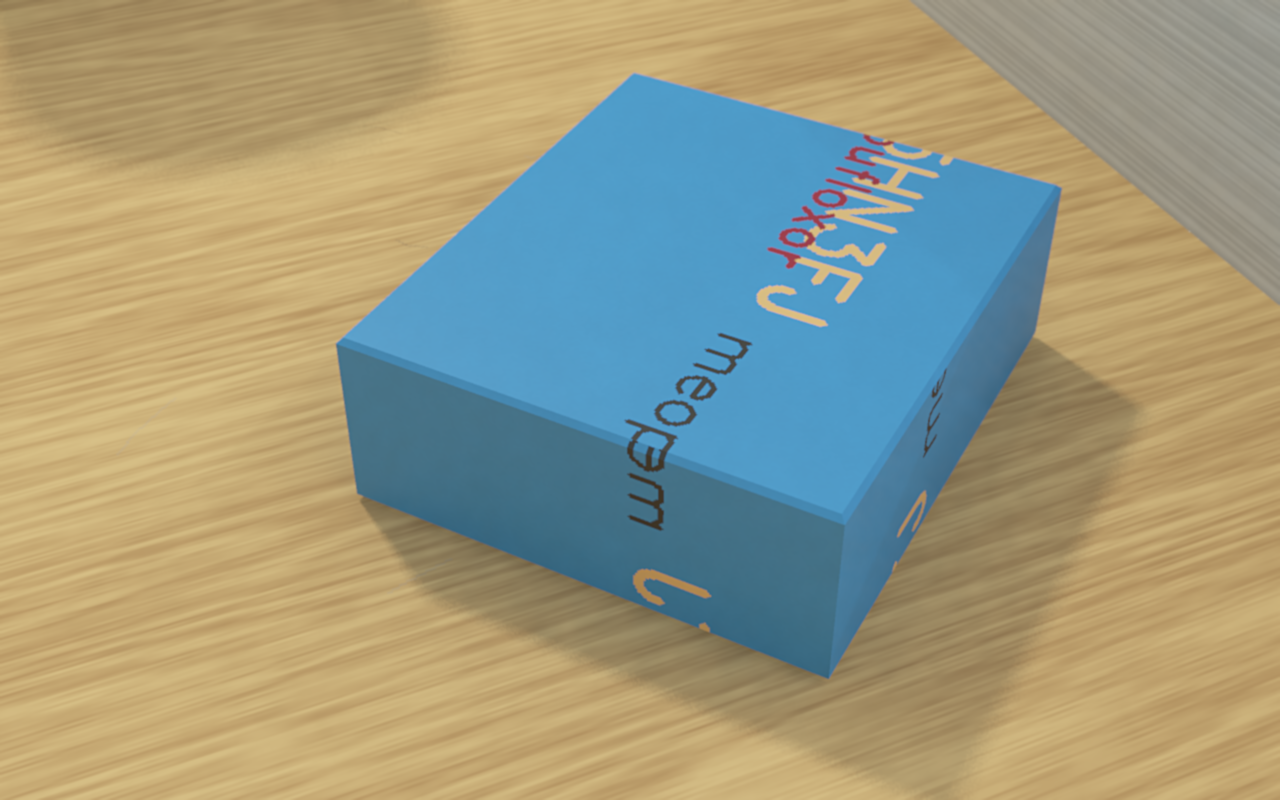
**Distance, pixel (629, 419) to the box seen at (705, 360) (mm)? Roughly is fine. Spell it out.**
sixteen millimetres

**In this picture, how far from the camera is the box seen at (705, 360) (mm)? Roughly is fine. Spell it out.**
two hundred twenty-seven millimetres

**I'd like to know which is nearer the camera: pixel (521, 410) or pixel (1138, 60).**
pixel (521, 410)

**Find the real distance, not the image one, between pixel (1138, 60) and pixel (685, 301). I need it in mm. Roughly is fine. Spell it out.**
one hundred fourteen millimetres

